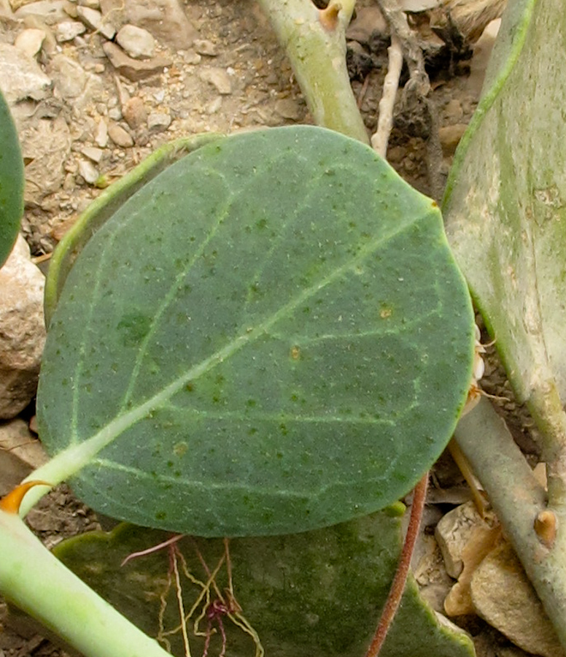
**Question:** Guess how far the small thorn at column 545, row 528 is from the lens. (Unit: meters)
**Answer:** 0.142 m.

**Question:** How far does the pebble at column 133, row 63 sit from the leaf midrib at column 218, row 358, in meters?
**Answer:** 0.061 m.

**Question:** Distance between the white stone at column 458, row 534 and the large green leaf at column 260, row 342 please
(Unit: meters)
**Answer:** 0.044 m.

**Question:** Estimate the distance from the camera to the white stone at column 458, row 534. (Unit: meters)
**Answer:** 0.153 m.

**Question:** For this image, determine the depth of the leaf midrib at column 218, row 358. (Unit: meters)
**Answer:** 0.122 m.

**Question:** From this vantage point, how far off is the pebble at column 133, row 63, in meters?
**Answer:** 0.170 m.

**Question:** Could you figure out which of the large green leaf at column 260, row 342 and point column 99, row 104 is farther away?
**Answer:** Point column 99, row 104.

